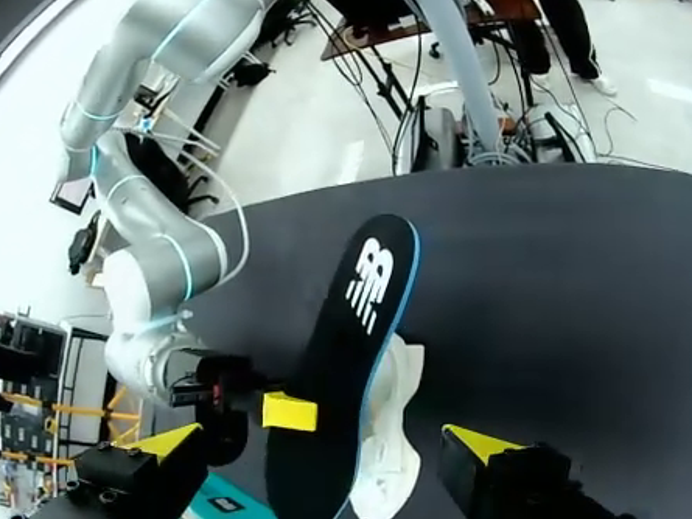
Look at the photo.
<question>Could you check if the spot at pixel <510, 73> is closer to the camera than 0.6 m?</question>
<answer>no</answer>
<question>Work out how far the spot at pixel <266, 215> is from the camera's viewpoint.</question>
<answer>That's 0.80 m.</answer>
<question>what is distance of the spot at pixel <461, 177> to the camera</question>
<answer>Approximately 0.56 m.</answer>
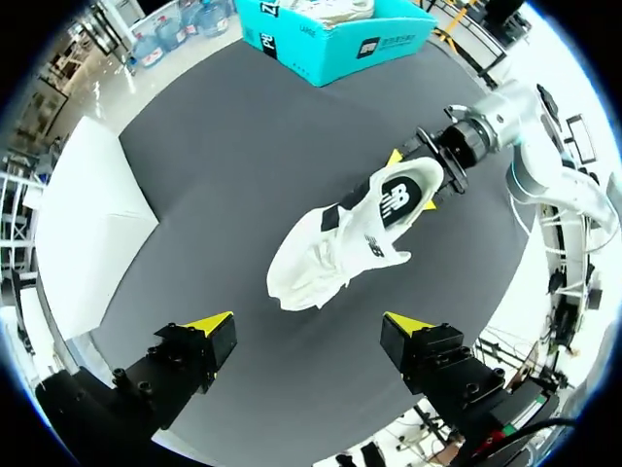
<question>Could you check if the spot at pixel <191, 114> is closer to the camera than 0.2 m?</question>
<answer>no</answer>
<question>Work out how far the spot at pixel <293, 180> is from the camera's viewpoint.</question>
<answer>That's 0.32 m.</answer>
<question>what is distance of the spot at pixel <224, 124> to the camera</question>
<answer>Approximately 0.31 m.</answer>
